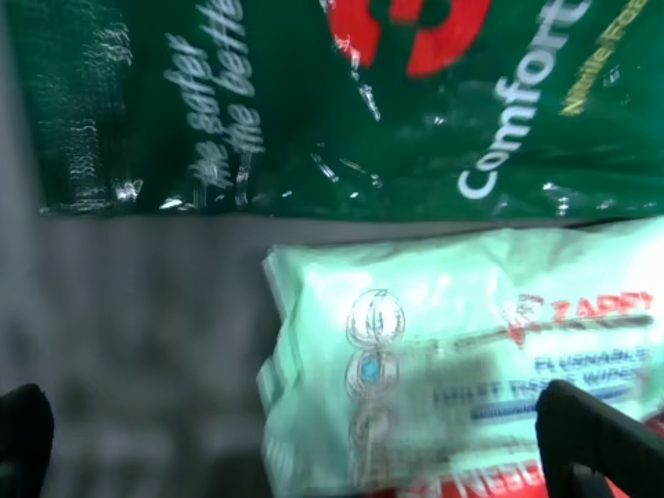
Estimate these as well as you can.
What distance separates the green pack @ (436, 327) from the camera? Roughly is fine.
Answer:
12 centimeters
does the gripper's pointing line pass within 2 centimeters of the green pack @ (436, 327)
Yes or no?
Answer:
no
